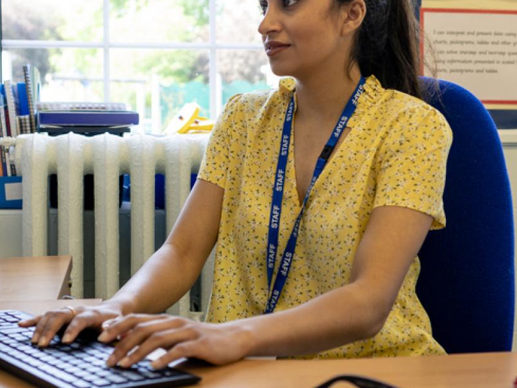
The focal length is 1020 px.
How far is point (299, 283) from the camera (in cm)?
164.5
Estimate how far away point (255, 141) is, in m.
1.74
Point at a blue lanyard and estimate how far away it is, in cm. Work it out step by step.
Position in the image: (279, 194)
Opposite edges: (266, 310), (361, 76)
Size in pixels = √((361 - 266)² + (310 - 76)²) = 253 px
Physical size ≈ 40.2 cm
Depth = focal length × physical size / size in pixels = 1020 × 40.2 / 253 = 162.1 cm
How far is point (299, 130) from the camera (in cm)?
174.6
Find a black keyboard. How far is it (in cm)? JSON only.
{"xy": [60, 361], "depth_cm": 108.8}
